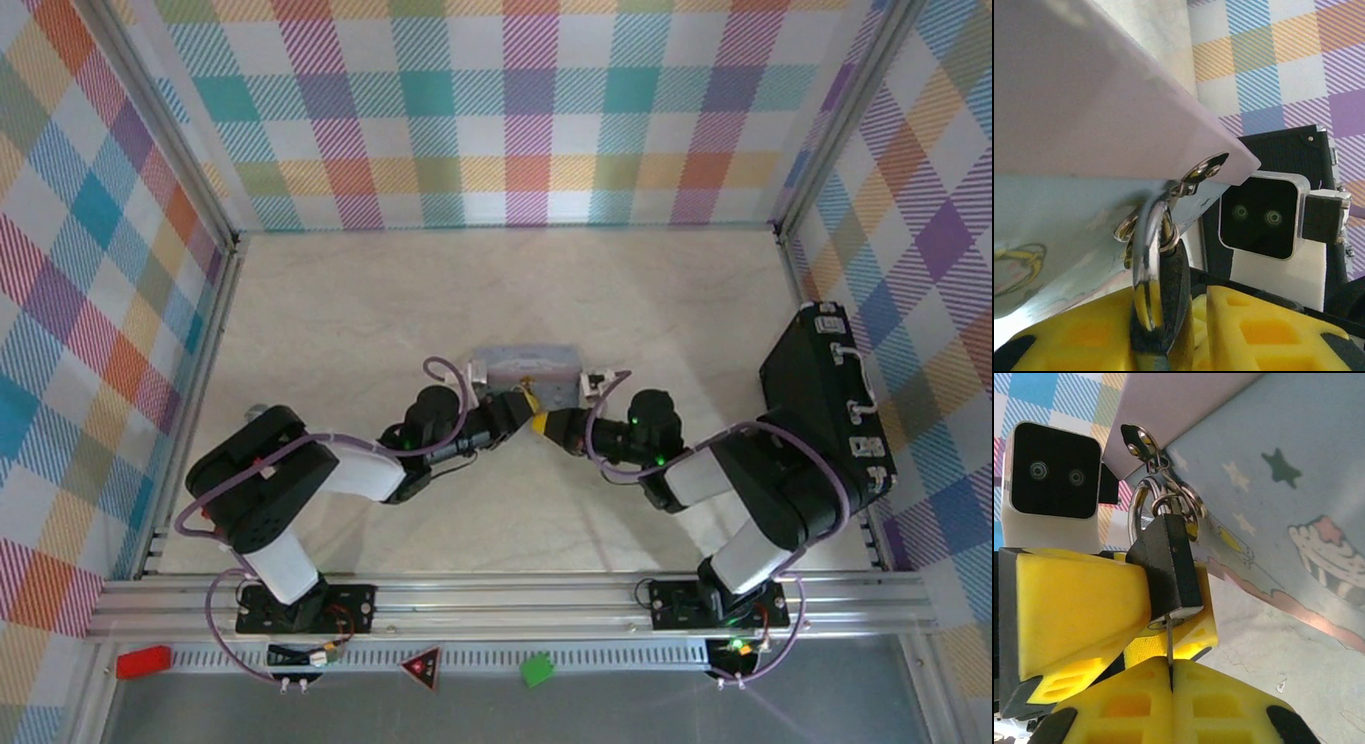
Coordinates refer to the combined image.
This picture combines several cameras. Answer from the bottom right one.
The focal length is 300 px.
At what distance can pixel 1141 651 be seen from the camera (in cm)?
11.2

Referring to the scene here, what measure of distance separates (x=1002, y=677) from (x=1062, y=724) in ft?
0.147

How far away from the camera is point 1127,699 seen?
7.1cm

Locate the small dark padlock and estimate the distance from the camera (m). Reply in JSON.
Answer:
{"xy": [1168, 567], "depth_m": 0.077}

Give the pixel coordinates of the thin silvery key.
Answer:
[1168, 642]

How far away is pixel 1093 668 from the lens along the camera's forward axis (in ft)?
0.279

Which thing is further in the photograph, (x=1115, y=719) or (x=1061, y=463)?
(x=1061, y=463)

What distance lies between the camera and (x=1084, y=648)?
7.4 centimetres

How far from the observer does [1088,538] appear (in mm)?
159

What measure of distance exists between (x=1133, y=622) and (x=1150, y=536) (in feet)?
0.080

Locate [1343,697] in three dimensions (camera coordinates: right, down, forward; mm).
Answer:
(81, 69, 152)

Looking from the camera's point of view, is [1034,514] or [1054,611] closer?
[1054,611]

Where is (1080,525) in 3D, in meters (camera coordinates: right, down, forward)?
(-0.052, -0.017, 0.157)

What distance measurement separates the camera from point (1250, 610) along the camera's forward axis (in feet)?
0.790

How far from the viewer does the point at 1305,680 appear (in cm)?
17.6

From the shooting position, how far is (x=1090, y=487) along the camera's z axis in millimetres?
156

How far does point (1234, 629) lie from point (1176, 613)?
7.57 inches

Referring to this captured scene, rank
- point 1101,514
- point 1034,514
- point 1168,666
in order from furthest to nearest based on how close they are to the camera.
point 1101,514
point 1034,514
point 1168,666

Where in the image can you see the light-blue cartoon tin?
(1309, 489)

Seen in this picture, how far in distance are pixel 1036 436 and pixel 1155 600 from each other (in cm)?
10.5
